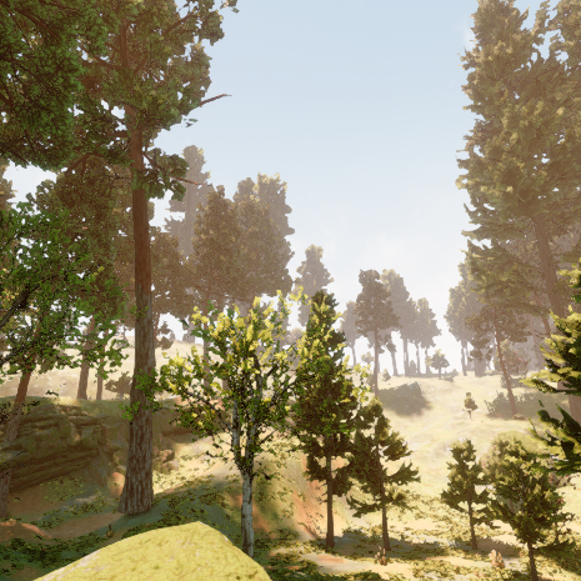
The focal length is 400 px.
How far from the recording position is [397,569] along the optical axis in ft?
59.7

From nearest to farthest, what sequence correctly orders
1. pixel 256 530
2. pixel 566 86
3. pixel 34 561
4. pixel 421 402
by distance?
1. pixel 34 561
2. pixel 256 530
3. pixel 566 86
4. pixel 421 402

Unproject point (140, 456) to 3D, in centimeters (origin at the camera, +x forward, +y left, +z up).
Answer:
(2394, 929, -1029)

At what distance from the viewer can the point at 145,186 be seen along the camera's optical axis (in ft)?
82.3

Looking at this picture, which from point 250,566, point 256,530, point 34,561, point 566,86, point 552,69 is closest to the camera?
point 250,566

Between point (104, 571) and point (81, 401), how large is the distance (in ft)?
118

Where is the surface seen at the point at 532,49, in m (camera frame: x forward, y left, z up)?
(62.03, -35.79, 35.55)

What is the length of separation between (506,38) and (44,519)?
269 feet

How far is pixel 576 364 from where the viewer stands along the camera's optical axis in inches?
479

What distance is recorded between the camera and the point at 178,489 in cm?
2705

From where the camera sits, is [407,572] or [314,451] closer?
[407,572]

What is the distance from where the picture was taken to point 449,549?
23165 millimetres

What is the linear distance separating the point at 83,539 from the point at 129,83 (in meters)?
27.7

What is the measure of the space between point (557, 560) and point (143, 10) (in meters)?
42.2

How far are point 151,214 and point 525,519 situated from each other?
47.3m

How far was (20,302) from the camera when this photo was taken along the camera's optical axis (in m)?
18.3

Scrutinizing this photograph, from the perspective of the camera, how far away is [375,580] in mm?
15188

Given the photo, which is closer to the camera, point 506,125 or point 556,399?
point 506,125

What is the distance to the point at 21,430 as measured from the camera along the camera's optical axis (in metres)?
29.0

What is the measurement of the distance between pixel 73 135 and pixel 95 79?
428 inches

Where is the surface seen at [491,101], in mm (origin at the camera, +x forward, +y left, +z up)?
(61917, -29882, 27971)

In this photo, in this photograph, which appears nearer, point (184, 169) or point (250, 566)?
point (250, 566)

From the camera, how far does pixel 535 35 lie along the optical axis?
61.4 m
